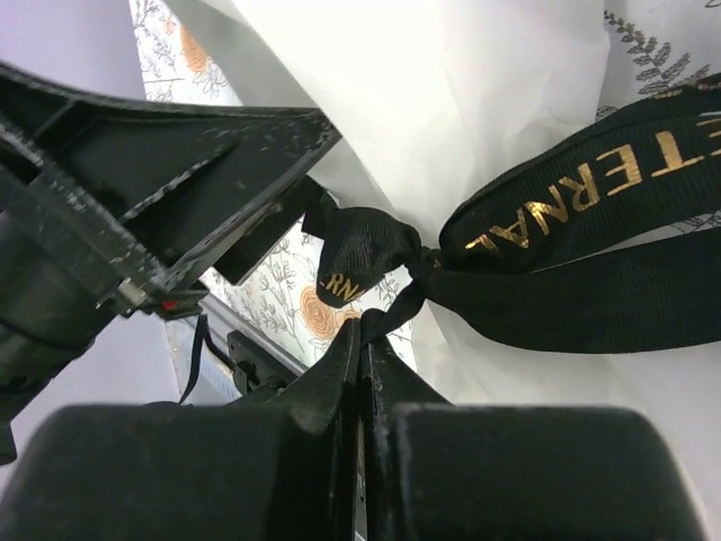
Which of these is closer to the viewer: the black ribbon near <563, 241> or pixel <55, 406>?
black ribbon near <563, 241>

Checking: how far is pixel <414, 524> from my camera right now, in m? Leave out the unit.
0.029

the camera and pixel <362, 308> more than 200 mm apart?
Yes

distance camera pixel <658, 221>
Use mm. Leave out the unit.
123

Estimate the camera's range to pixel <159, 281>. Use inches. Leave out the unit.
5.0

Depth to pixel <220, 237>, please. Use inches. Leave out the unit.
5.6

